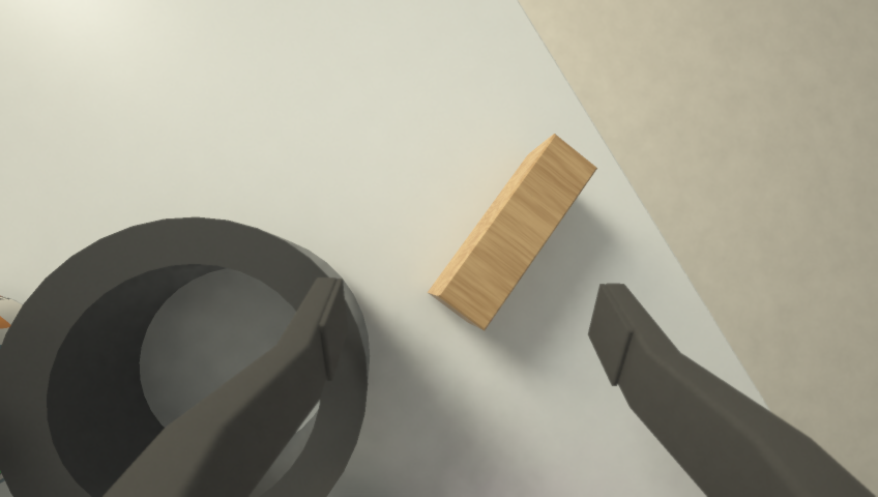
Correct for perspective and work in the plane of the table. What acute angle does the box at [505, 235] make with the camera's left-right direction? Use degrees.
54°.
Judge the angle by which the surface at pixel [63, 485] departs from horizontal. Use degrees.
0°.
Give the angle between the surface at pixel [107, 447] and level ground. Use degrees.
90°.
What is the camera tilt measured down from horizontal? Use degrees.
81°.
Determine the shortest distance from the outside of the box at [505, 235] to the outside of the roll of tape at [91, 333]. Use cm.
2.9 centimeters.
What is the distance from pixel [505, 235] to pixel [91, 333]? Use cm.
14.2 centimeters.
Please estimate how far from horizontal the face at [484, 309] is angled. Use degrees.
0°.
